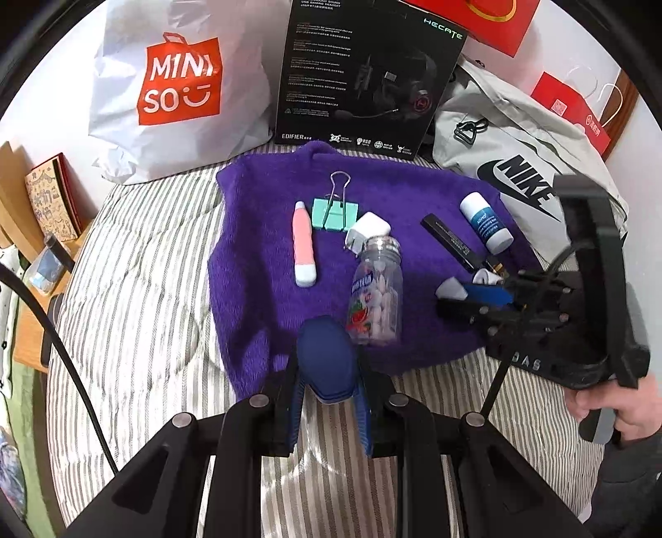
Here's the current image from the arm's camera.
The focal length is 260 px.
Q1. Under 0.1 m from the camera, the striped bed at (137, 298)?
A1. Nope

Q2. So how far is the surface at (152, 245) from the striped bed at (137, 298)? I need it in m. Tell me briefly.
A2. Approximately 0.057 m.

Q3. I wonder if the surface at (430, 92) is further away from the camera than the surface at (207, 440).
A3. Yep

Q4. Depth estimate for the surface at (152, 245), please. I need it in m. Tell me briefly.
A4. Around 0.202 m.

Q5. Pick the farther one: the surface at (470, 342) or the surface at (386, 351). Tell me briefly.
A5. I think the surface at (470, 342).

